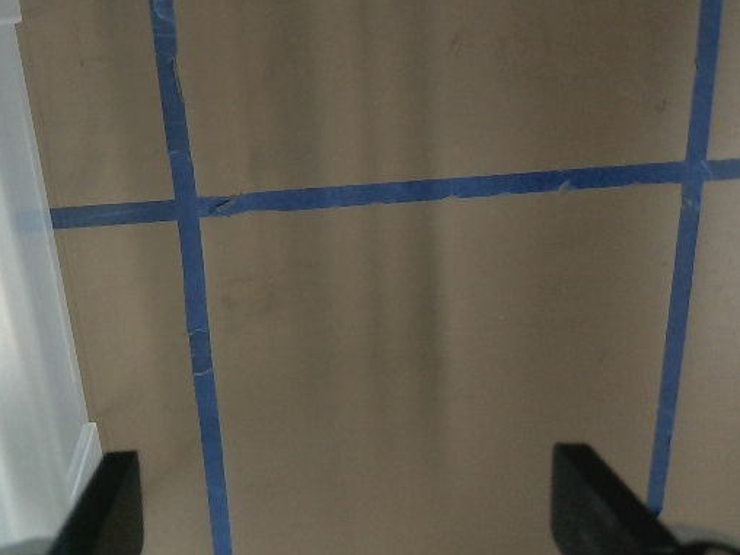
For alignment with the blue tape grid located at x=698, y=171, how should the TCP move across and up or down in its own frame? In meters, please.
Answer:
0.178 meters to the right; 0.062 meters up
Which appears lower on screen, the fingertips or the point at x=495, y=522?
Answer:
the point at x=495, y=522
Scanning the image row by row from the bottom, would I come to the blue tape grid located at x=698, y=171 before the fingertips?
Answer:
no
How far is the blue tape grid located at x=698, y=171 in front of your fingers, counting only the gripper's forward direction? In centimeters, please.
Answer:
roughly 16.5 centimeters
